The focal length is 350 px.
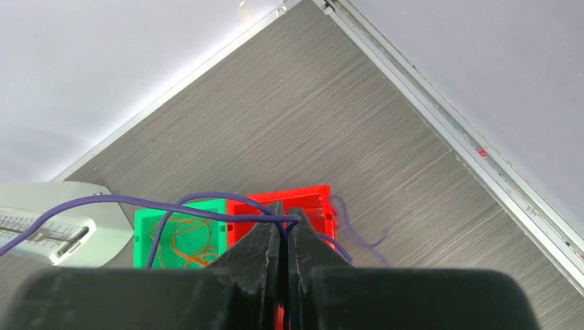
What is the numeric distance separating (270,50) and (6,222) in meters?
0.399

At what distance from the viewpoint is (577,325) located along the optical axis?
0.351m

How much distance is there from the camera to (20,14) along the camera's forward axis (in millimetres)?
379

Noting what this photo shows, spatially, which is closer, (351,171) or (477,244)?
(477,244)

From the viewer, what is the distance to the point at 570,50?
25.9 cm

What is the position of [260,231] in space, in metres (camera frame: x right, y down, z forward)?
(-0.010, 0.021, 0.110)

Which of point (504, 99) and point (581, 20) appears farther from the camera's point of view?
point (504, 99)

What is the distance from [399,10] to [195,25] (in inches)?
11.21

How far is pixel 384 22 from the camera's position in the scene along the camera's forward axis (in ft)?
1.600

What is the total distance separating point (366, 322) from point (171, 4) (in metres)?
0.519

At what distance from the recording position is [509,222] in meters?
0.391

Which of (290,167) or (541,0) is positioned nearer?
(541,0)

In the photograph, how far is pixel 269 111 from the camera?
0.506m

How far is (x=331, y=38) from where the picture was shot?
0.515 metres

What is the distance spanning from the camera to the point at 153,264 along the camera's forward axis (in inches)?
17.23

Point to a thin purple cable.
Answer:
(109, 198)

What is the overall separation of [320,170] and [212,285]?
431 mm

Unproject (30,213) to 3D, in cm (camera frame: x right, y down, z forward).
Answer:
(-29.5, 5.6, 38.8)
